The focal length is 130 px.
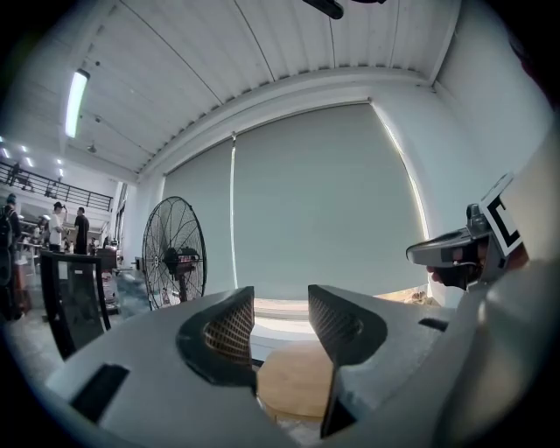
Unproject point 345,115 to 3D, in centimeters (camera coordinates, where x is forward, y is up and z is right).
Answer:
(110.4, 113.2, 69.1)

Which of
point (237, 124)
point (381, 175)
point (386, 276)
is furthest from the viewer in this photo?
point (237, 124)

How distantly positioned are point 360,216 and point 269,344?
124.2cm

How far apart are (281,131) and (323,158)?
60.5cm

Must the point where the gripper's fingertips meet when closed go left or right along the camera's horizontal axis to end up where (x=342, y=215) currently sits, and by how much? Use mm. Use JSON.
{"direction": "right", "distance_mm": 485}

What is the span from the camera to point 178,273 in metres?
0.649

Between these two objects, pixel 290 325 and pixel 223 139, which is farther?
pixel 223 139

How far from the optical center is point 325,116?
3.847ft

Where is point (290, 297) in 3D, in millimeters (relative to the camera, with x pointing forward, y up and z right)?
(1014, -634, 79)

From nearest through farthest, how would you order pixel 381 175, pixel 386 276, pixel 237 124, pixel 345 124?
pixel 386 276 < pixel 381 175 < pixel 345 124 < pixel 237 124

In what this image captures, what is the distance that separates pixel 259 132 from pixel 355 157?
3.657 feet

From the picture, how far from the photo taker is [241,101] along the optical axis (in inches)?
47.49

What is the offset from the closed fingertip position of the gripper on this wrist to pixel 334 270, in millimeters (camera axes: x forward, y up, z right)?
(835, -329, 411)

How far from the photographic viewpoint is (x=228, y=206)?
53.23 inches

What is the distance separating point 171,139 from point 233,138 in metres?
1.242

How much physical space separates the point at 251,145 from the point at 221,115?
0.603m

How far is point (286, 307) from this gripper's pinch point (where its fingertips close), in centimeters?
123.1

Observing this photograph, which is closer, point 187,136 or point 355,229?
point 355,229

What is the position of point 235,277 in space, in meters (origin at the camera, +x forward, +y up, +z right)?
(1.199, -0.553, -0.439)

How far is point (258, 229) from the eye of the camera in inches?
47.19

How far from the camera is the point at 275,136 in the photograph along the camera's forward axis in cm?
131.7

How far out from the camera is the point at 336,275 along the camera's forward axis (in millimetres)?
936

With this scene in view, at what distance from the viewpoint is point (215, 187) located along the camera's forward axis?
1463mm

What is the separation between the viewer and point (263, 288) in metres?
1.097

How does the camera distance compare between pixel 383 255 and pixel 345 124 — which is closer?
pixel 383 255

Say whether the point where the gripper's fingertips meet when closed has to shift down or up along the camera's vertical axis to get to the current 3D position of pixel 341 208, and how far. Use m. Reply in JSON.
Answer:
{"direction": "up", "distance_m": 0.157}

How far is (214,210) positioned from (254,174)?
1.983 ft
